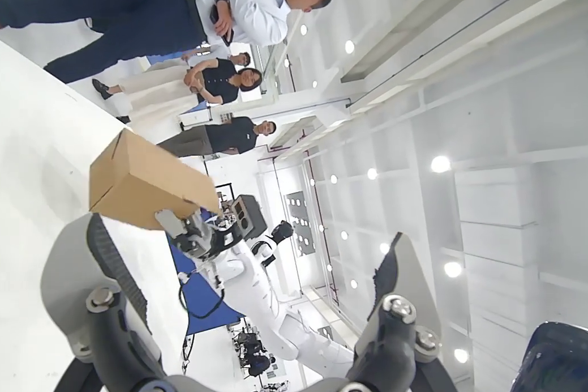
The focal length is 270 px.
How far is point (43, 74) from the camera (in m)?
0.356
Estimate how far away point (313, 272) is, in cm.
769.1
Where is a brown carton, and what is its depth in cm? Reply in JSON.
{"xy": [136, 179], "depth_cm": 31.3}
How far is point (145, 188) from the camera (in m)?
0.328
